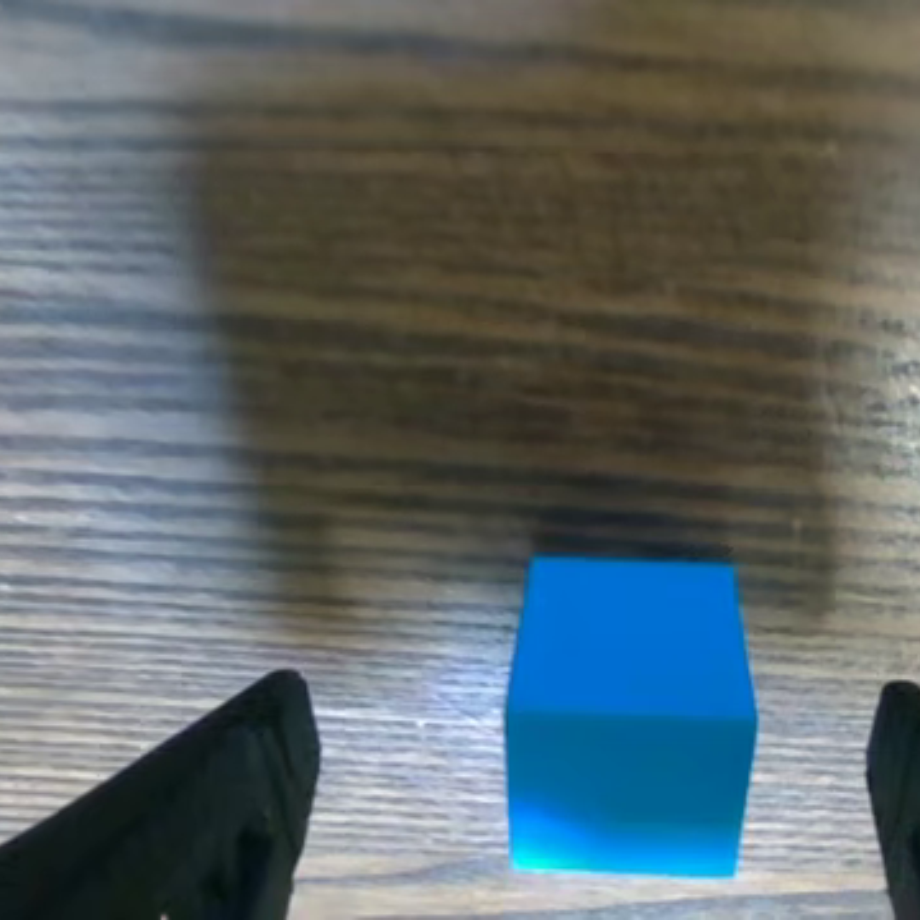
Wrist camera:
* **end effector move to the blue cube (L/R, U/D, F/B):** right by 0.5 cm / up by 1.3 cm / back by 0.8 cm
